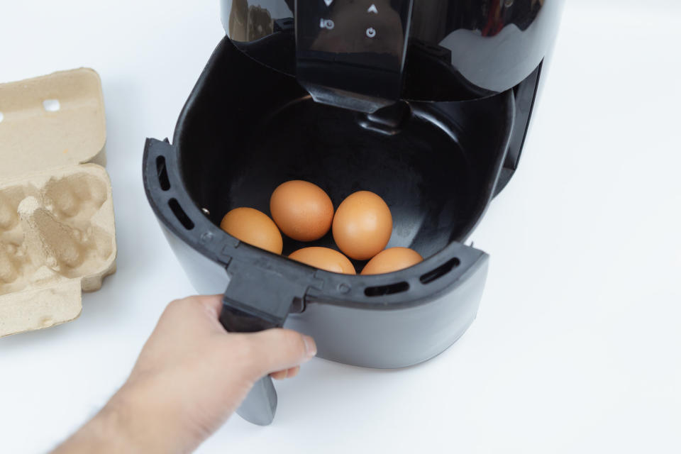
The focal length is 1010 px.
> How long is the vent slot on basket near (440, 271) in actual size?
About 2.9 cm
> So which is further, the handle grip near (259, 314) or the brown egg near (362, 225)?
The brown egg
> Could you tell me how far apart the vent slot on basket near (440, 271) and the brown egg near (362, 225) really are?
About 10.9 cm
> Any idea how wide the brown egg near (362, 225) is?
About 4.3 cm
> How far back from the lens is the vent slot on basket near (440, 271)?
About 63.7 cm
